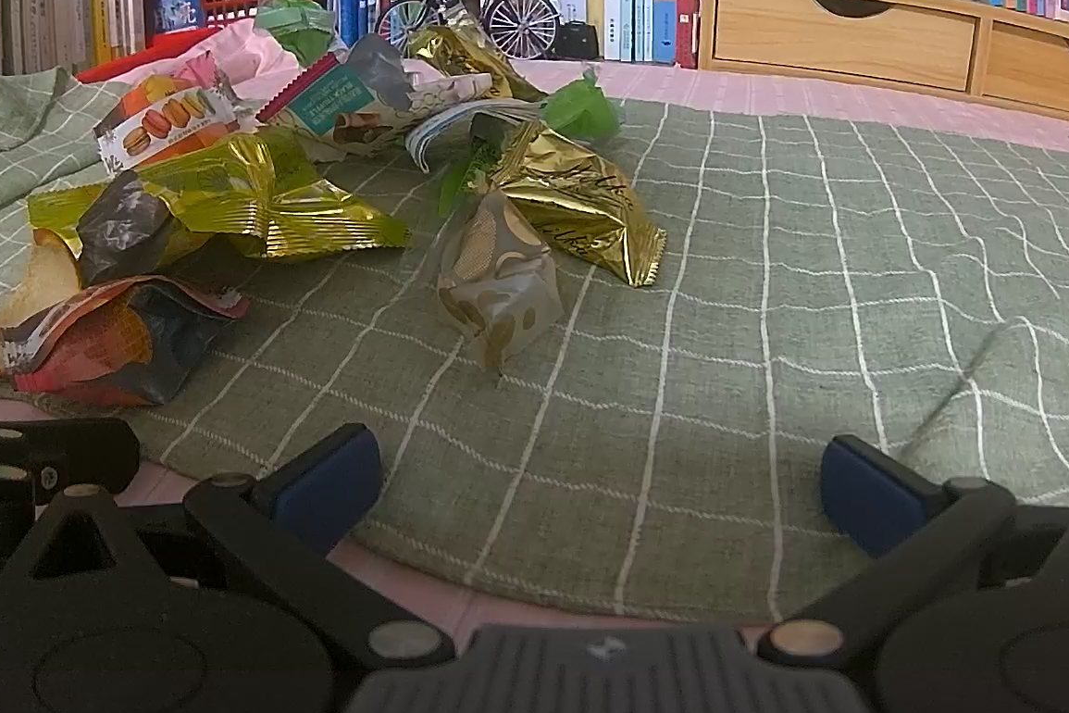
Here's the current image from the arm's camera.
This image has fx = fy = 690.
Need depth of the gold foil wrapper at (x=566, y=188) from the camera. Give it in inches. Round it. 9
